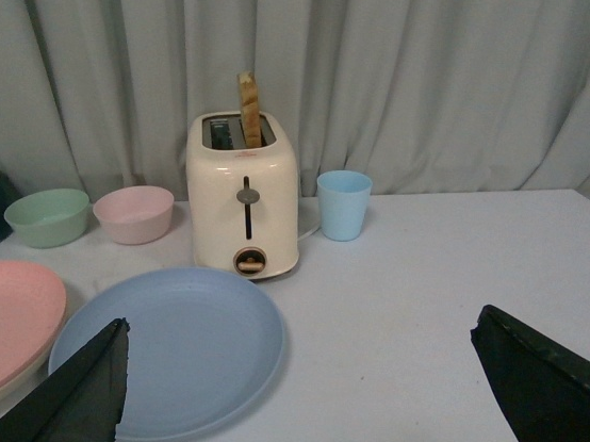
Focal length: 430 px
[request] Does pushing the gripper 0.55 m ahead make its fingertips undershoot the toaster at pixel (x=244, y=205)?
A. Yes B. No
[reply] B. No
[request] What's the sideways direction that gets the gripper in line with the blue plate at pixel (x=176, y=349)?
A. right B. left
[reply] B. left
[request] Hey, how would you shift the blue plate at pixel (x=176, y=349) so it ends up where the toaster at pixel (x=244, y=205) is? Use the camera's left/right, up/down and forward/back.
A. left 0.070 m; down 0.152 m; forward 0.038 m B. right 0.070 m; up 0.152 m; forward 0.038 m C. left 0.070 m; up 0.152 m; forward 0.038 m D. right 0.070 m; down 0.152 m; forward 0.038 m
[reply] B. right 0.070 m; up 0.152 m; forward 0.038 m
